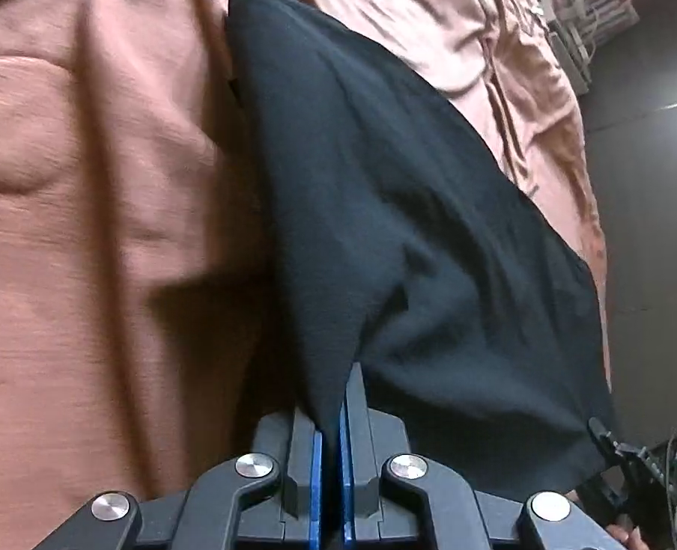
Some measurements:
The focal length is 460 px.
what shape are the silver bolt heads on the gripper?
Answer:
The silver bolt heads are round.
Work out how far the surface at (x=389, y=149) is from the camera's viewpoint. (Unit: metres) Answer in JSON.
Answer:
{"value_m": 0.195}
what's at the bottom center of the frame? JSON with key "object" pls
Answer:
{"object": "robot gripper"}
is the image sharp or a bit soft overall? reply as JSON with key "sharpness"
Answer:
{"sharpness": "a bit soft"}
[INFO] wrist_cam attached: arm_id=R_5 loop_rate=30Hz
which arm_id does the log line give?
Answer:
The log line gives arm_id R_5.
